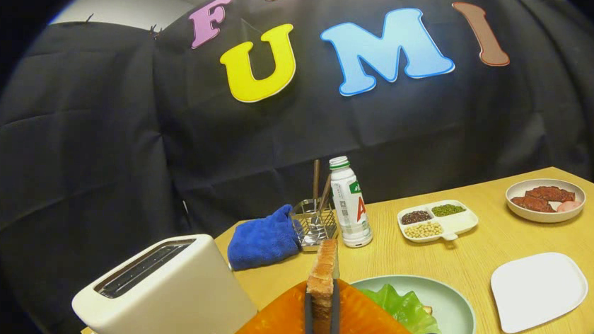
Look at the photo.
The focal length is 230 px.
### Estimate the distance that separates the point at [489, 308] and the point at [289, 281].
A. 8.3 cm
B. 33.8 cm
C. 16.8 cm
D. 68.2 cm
B

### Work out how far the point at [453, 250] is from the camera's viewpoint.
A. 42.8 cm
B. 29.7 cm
B

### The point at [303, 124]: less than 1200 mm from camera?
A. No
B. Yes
B

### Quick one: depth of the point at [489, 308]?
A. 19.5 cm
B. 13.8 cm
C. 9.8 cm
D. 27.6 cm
B

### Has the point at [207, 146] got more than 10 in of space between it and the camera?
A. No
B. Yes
B

